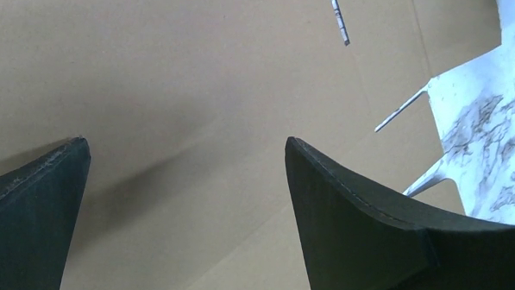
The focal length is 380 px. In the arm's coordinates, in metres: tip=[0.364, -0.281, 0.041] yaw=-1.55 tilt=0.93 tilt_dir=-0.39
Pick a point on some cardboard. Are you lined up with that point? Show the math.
Cardboard: at (107, 14)
Where the gripper would land if lowered vertically: (161, 137)
Offset right in the picture ≈ -0.024 m
Offset up in the picture ≈ 0.054 m
Picture right, in the arm's axes = (cos(yaw), sin(yaw)) = (cos(-1.55), sin(-1.55)) = (0.021, -1.000)
Picture up, in the arm's axes = (-sin(yaw), cos(yaw)) = (1.000, 0.021)
Move = offset right × picture right + offset up × picture up = -0.024 × (0.021, -1.000) + 0.054 × (1.000, 0.021) = (0.053, 0.025) m
Goal = tip + move = (0.364, -0.281) + (0.053, 0.025) = (0.417, -0.256) m
Length of the move = √(0.053² + 0.025²) = 0.059 m
Lined up (within 0.02 m)? 0.059 ≥ 0.02, so no
